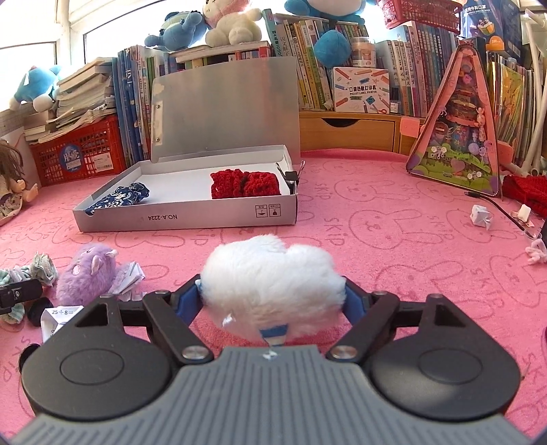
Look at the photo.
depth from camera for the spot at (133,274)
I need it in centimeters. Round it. 18
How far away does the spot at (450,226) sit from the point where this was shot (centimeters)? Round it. 25
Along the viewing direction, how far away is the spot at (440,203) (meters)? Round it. 0.31
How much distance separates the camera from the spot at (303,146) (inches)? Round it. 20
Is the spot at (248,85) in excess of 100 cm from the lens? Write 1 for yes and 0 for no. 0
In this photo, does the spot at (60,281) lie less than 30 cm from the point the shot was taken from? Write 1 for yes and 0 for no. 1
